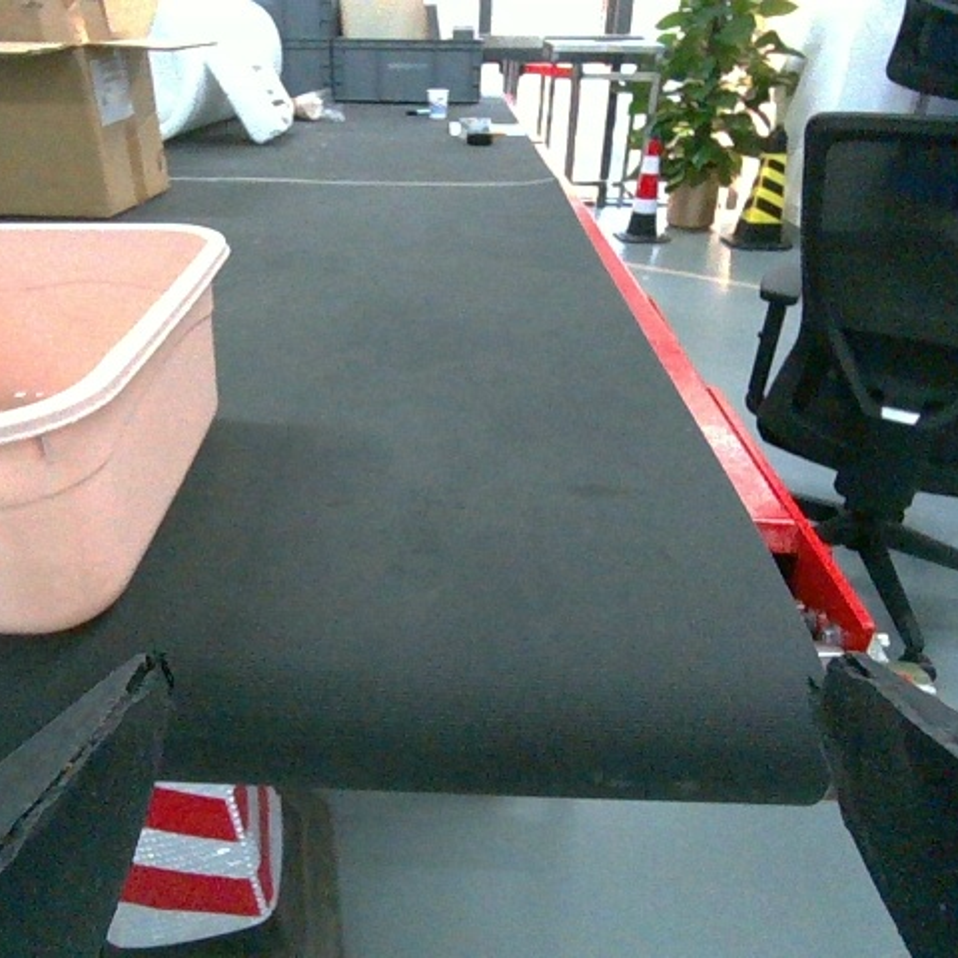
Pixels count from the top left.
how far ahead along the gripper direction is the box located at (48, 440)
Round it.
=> 10 in
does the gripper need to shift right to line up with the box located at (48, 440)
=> no
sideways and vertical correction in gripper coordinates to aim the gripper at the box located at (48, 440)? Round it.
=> left: 7 in / down: 3 in
